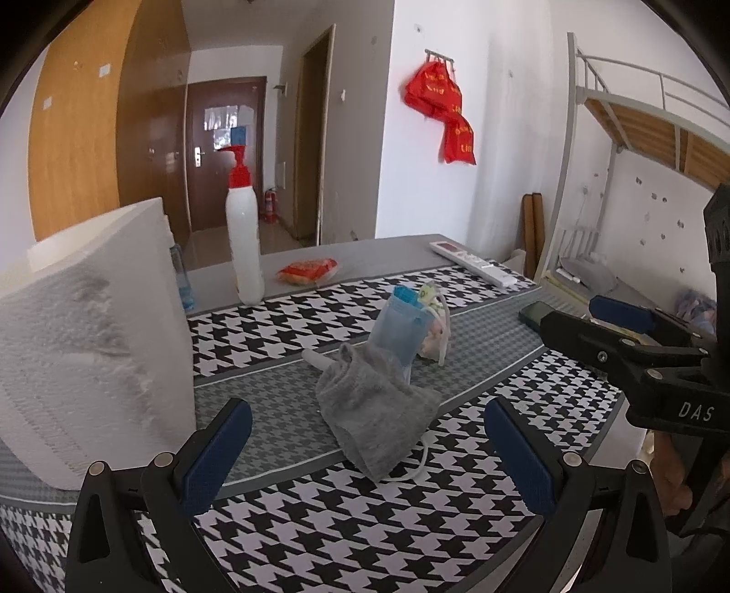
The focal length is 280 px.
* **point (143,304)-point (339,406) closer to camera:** point (143,304)
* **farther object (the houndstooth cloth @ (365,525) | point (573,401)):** point (573,401)
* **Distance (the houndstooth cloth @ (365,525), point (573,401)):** 24 centimetres
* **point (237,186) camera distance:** 27 centimetres
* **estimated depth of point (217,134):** 257 centimetres
